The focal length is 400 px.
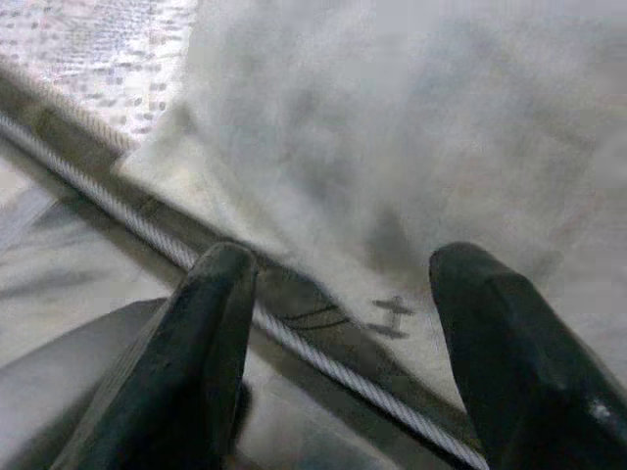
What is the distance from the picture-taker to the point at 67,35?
321 millimetres

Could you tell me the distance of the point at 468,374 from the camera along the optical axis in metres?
0.082

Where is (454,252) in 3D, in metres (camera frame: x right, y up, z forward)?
(0.033, -0.005, 0.094)

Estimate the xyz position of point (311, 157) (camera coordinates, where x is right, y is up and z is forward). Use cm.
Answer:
(-0.2, 3.1, 16.7)

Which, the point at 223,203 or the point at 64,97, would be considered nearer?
the point at 223,203

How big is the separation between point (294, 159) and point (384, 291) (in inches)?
2.75

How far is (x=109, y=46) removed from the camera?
31.1cm

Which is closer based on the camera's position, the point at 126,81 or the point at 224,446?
the point at 224,446

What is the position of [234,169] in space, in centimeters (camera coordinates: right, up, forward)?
(-4.3, 3.3, 21.2)

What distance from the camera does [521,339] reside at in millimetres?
62

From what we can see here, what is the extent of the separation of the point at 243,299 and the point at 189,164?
175 mm

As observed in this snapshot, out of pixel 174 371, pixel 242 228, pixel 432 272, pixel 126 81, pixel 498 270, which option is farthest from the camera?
pixel 126 81

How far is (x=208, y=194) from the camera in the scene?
22.0cm

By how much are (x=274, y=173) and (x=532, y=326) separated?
147 millimetres

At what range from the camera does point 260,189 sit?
0.666 feet

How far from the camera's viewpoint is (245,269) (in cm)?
8.6

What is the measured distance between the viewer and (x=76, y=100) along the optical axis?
293 mm

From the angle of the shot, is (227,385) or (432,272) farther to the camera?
(432,272)

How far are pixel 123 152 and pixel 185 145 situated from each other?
60mm

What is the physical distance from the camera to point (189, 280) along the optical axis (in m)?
0.075

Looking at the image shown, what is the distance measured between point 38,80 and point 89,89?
0.152 ft

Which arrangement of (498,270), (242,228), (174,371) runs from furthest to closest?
(242,228) > (498,270) > (174,371)
